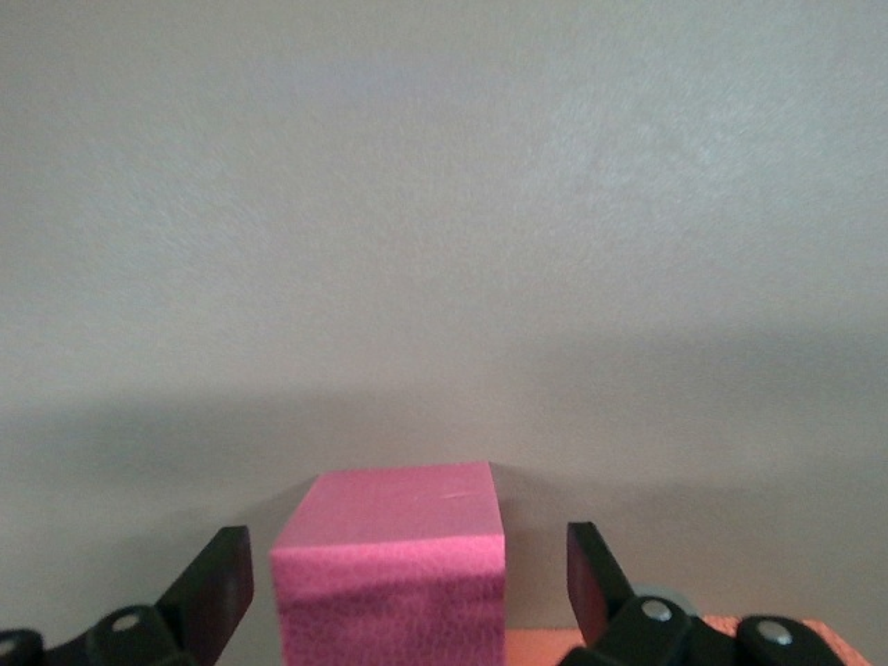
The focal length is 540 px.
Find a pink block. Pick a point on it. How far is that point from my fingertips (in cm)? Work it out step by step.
Where the fingertips would meet: at (411, 530), depth ~ 16.4 cm
Pink block: at (390, 555), depth ~ 13.6 cm
Forward = object depth - fingertip depth = 13.6 - 16.4 = -2.8 cm
Right of the fingertips ~ -0.4 cm
Down from the fingertips ~ -0.4 cm
Total distance = sqrt(forward**2 + right**2 + down**2) = sqrt((-2.8)**2 + (-0.4)**2 + (-0.4)**2) = 2.9 cm
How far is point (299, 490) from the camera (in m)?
0.195
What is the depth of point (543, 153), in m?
0.183
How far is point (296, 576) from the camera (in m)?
0.136
